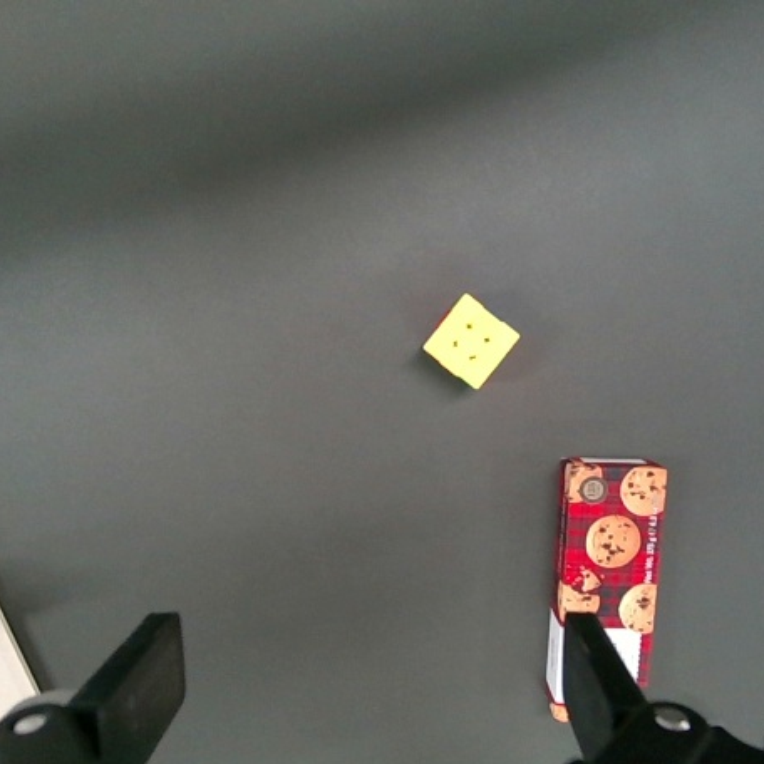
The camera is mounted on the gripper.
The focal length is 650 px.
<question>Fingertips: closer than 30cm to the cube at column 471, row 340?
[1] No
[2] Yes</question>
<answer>[1]</answer>
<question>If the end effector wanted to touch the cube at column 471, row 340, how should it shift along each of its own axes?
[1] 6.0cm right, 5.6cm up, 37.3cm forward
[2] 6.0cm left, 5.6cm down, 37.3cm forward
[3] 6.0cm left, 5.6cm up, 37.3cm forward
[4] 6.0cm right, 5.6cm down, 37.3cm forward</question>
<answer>[1]</answer>
